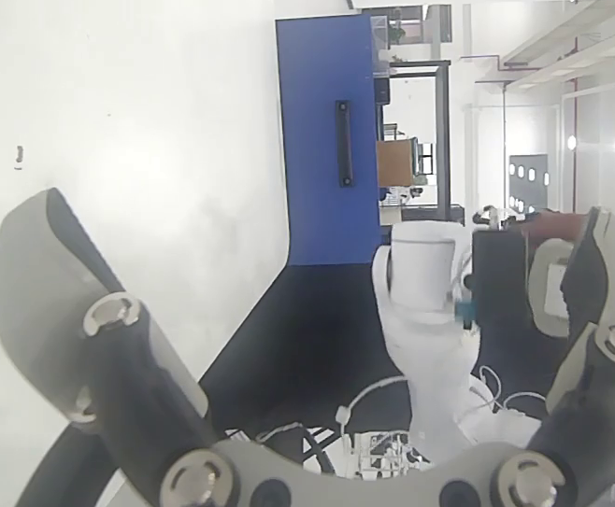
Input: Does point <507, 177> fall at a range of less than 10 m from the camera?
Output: Yes
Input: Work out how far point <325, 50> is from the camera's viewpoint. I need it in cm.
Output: 67.1
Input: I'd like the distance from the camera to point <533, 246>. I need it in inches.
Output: 10.4
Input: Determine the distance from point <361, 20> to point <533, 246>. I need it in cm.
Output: 53.2
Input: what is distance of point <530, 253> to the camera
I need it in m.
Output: 0.265
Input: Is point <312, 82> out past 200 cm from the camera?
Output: No
